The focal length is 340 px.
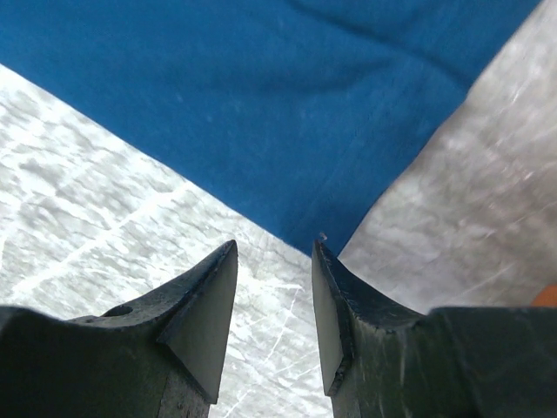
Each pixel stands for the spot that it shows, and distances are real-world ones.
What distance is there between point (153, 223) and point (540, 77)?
0.681 ft

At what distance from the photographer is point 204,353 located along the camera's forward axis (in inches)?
3.65

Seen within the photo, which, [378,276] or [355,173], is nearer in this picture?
[355,173]

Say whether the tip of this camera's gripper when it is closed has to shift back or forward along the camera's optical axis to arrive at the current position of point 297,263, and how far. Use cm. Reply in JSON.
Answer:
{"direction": "forward", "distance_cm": 4.8}

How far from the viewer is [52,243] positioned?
233mm

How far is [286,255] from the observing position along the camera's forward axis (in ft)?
0.645

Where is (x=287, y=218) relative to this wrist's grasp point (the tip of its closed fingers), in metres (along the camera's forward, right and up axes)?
(0.032, 0.007, 0.013)

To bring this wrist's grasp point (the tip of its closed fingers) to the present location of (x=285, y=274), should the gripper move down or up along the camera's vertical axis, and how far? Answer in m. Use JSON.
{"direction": "down", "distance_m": 0.021}

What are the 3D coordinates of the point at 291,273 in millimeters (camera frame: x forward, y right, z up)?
(200, 3, -38)

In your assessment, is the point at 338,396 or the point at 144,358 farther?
the point at 338,396

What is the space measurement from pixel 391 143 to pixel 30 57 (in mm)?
193

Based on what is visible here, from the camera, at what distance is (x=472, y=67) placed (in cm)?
14.1

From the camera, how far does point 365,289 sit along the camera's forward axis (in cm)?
9.3

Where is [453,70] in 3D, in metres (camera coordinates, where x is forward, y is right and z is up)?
(0.143, 0.071, 0.057)

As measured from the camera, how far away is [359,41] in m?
0.144

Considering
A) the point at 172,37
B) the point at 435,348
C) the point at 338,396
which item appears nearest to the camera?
the point at 435,348

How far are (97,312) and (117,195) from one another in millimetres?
101

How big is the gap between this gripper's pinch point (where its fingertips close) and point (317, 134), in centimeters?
5.8

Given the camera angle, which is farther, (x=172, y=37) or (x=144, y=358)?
(x=172, y=37)

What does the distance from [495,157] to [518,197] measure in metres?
0.023

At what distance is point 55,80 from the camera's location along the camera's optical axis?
0.183 meters

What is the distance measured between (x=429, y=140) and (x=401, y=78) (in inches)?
1.23

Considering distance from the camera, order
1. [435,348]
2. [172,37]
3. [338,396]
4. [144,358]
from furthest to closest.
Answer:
[172,37] → [338,396] → [144,358] → [435,348]

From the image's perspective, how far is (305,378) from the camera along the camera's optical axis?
0.754 ft

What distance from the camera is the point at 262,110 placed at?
0.538 ft

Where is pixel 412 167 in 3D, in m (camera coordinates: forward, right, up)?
(0.163, 0.061, 0.019)

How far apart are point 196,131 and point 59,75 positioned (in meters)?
0.082
